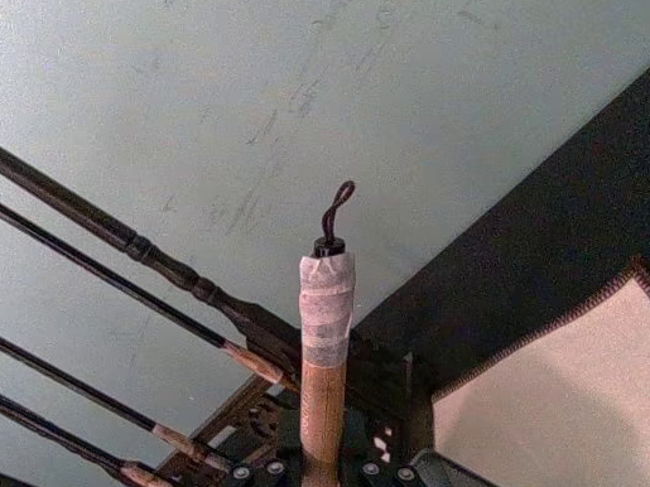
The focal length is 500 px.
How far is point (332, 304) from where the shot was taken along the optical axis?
0.405ft

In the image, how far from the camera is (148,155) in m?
0.426

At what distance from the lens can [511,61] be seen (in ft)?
1.113

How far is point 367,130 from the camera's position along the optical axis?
0.383 meters

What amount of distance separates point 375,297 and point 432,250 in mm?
76

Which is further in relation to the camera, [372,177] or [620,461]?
[372,177]

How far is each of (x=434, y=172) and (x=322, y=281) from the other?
0.294 meters

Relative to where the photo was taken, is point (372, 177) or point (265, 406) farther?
point (372, 177)

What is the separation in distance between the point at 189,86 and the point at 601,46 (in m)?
0.283

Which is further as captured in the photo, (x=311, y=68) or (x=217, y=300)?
(x=311, y=68)

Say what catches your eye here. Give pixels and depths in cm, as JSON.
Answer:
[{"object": "handle", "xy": [323, 399], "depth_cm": 13.6}]

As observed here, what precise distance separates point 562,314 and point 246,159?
263 millimetres

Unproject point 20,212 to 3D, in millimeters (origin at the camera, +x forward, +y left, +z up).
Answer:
(490, 311, 32)

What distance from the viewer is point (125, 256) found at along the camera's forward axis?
1.656 feet

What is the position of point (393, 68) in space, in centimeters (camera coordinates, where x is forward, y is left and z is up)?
(35.4, -4.7, 12.1)

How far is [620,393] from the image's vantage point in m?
0.208

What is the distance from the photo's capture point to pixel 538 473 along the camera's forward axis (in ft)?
0.717

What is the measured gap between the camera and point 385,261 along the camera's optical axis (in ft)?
1.489
